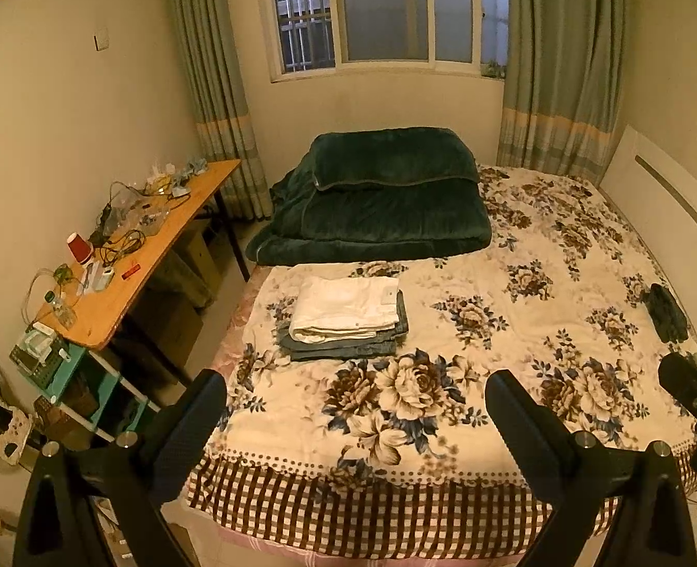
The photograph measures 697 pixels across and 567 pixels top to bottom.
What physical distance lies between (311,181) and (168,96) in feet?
3.947

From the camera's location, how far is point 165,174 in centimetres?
140.8

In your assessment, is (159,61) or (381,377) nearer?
(381,377)

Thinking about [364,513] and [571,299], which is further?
[571,299]

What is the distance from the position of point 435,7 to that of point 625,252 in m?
1.623

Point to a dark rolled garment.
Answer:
(667, 313)

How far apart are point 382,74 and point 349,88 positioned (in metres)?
0.214

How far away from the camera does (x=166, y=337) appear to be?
1301 millimetres

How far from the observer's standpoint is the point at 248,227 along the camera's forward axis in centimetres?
220.7

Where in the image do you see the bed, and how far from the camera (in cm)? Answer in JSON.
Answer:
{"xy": [455, 450], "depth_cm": 62.7}

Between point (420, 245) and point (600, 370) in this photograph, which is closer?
point (600, 370)

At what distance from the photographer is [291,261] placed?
114.2 cm

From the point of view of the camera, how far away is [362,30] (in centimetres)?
143.3

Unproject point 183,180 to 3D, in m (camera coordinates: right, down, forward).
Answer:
(-0.790, -0.484, 1.324)

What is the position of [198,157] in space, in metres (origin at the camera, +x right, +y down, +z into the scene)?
(-1.013, -0.842, 1.860)

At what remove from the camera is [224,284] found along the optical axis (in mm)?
1787

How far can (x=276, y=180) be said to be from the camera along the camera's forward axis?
7.057ft

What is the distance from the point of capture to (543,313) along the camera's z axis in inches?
34.51

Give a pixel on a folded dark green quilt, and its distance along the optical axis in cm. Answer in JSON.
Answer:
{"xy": [383, 195], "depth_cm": 113.7}

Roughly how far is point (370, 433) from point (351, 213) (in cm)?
73.6

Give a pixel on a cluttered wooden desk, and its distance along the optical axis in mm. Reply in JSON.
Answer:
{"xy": [145, 258], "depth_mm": 940}
